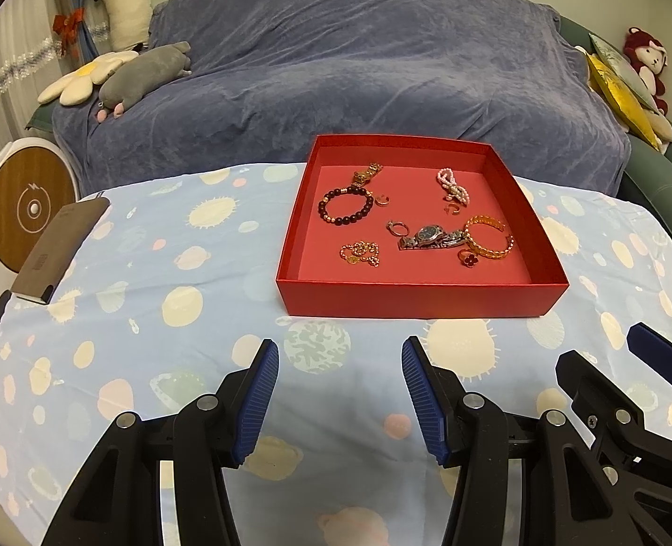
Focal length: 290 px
Input: I'd like to know the distance between the tablecloth near (152, 334) and the wristwatch near (432, 236). No need to be exact.
Output: 11 inches
Input: I'd like to know the distance between point (438, 91) and the red tray near (415, 299). No need to be exact.
Output: 29 inches
Input: I'd like to know the distance between point (352, 399) and point (344, 67). No need to be exact.
Output: 36 inches
